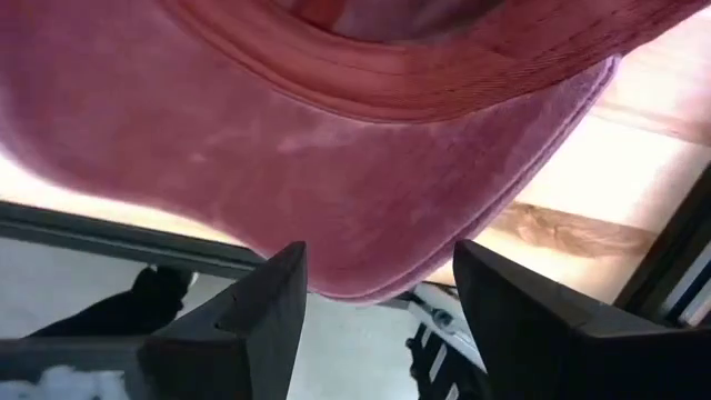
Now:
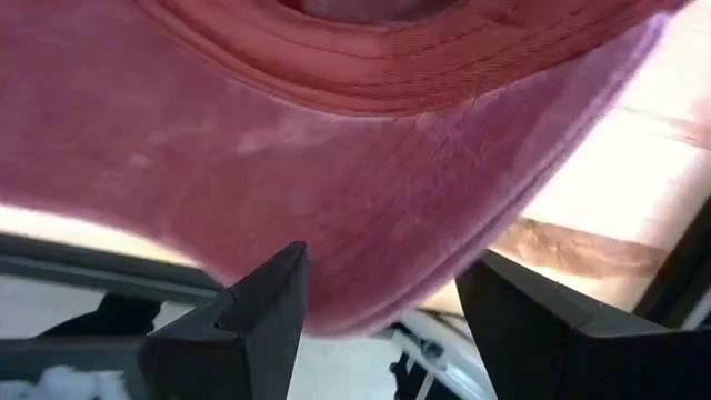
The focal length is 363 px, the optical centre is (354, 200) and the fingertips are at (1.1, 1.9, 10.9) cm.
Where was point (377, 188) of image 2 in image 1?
[395, 182]
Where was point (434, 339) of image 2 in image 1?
[445, 309]
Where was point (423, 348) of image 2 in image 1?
[435, 316]
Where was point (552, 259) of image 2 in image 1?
[550, 240]
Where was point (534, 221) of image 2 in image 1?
[533, 206]
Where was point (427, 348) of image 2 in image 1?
[438, 316]
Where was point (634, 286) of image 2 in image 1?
[627, 263]
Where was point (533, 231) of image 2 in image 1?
[532, 215]
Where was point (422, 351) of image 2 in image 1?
[433, 319]
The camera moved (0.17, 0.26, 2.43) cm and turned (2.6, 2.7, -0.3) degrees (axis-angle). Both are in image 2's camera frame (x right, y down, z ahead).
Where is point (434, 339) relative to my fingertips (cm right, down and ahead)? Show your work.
Match in image 1: (445, 309)
Lens distortion: small
With the camera's turn undone = (445, 309) rotated by (-2.6, -2.7, 0.3) degrees = (428, 326)
Disparity in y = 326 − 339 = -13 px
Pixels from centre = 326 − 200 = 126 px
Depth = (focal length × move down − pixels from centre × move ahead) / disparity = (363 × 0.26 − 126 × 2.43) / (-13) = (94.38 − 306.18) / (-13) = -211.8 / (-13) = 16.3 cm
Right of the camera = (x − centre x) × depth / focal length = (434 − 354) × 16.3 / 363 = 3.6 cm
Down from the camera = (y − centre y) × depth / focal length = (339 − 200) × 16.3 / 363 = 6.2 cm
Offset = (right, down, depth) − fingertips = (3.6, 6.2, 16.3) − (1.1, 1.9, 10.9) = (2.5, 4.3, 5.4) cm
Between the fingers? no
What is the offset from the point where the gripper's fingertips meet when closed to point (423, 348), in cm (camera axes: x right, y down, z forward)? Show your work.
Match in image 1: (435, 316)
Lens distortion: small
With the camera's turn undone = (435, 316) rotated by (-2.6, -2.7, 0.3) degrees = (418, 334)
Disparity in y = 334 − 348 = -14 px
Pixels from centre = 334 − 200 = 134 px
Depth = (focal length × move down − pixels from centre × move ahead) / disparity = (363 × 0.26 − 134 × 2.43) / (-14) = (94.38 − 325.62) / (-14) = -231.24 / (-14) = 16.5 cm
Right of the camera = (x − centre x) × depth / focal length = (423 − 354) × 16.5 / 363 = 3.1 cm
Down from the camera = (y − centre y) × depth / focal length = (348 − 200) × 16.5 / 363 = 6.7 cm
Offset = (right, down, depth) − fingertips = (3.1, 6.7, 16.5) − (1.1, 1.9, 10.9) = (2.0, 4.8, 5.6) cm
Between the fingers? no
